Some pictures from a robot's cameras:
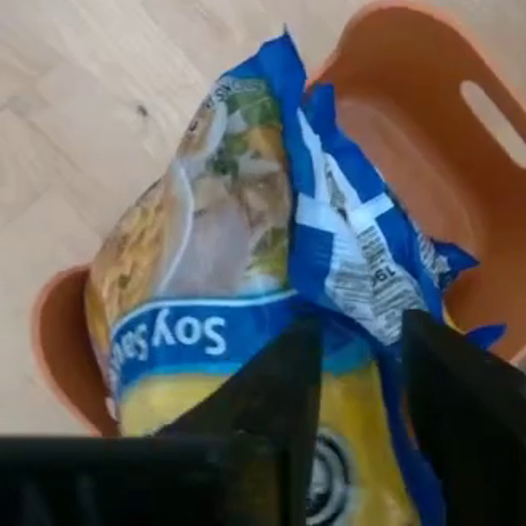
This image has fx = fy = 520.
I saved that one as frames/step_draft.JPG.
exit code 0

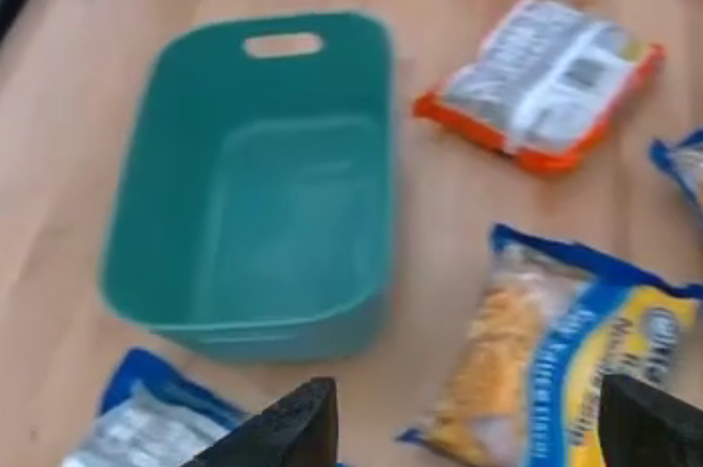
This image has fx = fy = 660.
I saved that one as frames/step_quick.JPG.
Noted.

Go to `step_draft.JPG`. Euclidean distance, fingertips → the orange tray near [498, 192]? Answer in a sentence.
I'd put it at 0.163 metres.
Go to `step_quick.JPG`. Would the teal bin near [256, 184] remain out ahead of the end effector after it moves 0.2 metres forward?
yes
